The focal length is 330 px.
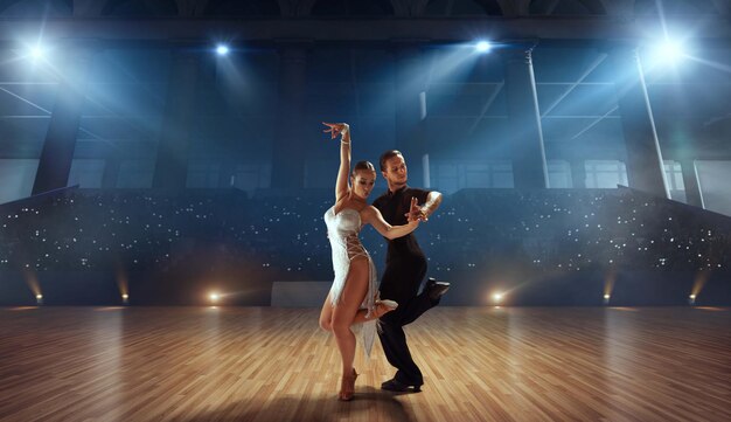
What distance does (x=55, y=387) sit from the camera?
235 centimetres

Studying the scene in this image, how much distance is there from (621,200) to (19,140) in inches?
1203

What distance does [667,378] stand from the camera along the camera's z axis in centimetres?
264

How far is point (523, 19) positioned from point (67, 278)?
15.9 meters

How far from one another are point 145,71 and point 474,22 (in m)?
14.0

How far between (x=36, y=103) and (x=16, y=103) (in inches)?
38.0

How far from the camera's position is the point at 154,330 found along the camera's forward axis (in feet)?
15.8

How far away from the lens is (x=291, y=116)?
34.8 ft

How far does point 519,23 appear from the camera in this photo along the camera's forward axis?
37.7ft

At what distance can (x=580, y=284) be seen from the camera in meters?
8.26

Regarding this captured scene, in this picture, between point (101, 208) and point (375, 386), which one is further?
point (101, 208)

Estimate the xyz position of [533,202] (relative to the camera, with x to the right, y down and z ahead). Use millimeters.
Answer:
(4573, -223, 8914)

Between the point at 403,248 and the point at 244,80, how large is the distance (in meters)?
15.6

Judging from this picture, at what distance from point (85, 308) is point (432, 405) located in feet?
29.1

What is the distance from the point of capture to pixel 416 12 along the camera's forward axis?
11617 millimetres

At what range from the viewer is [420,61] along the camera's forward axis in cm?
1134

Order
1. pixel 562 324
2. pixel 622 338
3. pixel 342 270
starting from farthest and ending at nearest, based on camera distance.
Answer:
pixel 562 324, pixel 622 338, pixel 342 270

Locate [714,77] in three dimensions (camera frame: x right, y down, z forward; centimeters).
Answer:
(1508, -576, 1413)

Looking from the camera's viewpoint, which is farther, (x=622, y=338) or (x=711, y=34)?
(x=711, y=34)

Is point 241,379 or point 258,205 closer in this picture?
point 241,379

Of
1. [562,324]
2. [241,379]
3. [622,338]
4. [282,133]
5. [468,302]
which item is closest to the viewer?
[241,379]

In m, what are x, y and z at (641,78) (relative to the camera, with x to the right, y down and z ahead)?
(9.34, -4.46, 11.05)

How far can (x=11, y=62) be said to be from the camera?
13.0 metres
